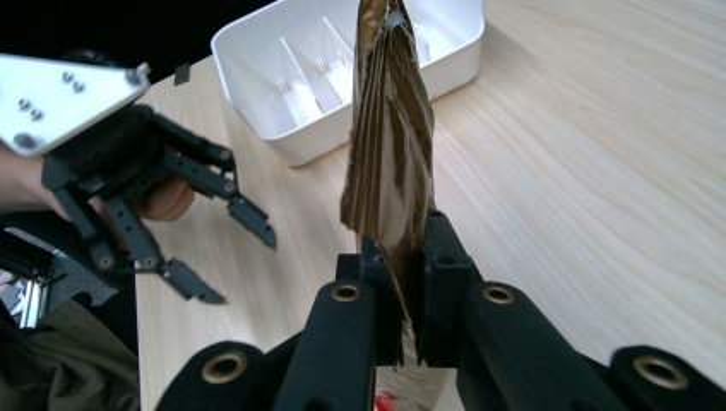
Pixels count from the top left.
Does the gap between the lens and pixel (440,24) exceed 0.19 meters?
Answer: Yes
Measure how far pixel (654,112) and pixel (331,134) are from each other. (Unit: meters) Tell me briefly.
Answer: About 0.265 meters apart.
Pixel (331,134) and pixel (677,327): which is further from the camera? Answer in a sentence.
Answer: My answer is pixel (331,134).
What distance separates pixel (654,112) from the camera, in meters? Tell me briefly.
Answer: Around 0.295 meters.
What distance is pixel (262,307) from the camera at, in meters? Answer in a sentence.
Answer: It's roughly 0.291 meters from the lens.
Camera distance of pixel (440,196), in meters? Answer in a sentence.
Answer: The camera is 0.304 meters from pixel (440,196).
